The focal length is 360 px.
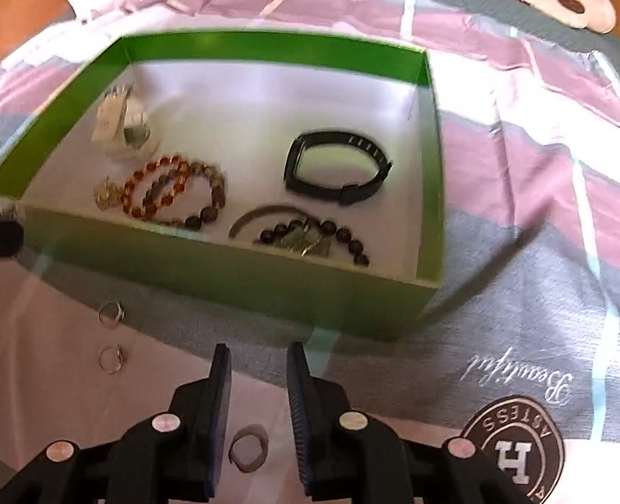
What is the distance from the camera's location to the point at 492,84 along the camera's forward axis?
34.3cm

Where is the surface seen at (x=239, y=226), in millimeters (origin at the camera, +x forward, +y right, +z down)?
(229, -46, -17)

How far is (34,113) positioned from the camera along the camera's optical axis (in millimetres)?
317

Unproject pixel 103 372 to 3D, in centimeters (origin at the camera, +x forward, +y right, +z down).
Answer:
(17.6, -12.0, 7.1)

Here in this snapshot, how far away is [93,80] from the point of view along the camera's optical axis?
244 millimetres

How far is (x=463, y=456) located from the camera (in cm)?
6.5

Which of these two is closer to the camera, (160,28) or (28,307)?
(28,307)

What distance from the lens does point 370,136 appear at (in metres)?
0.28

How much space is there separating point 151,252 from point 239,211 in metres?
0.09

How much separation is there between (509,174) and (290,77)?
203 millimetres

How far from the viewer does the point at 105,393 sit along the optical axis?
0.17 meters

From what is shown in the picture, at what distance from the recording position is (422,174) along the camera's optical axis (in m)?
0.21

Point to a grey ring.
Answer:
[247,449]

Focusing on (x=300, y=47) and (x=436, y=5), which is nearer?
(x=300, y=47)

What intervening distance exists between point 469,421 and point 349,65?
267mm

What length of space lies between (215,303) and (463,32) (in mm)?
509

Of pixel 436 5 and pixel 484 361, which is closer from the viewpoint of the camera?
pixel 484 361

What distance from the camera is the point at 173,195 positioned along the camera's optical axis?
0.798 feet
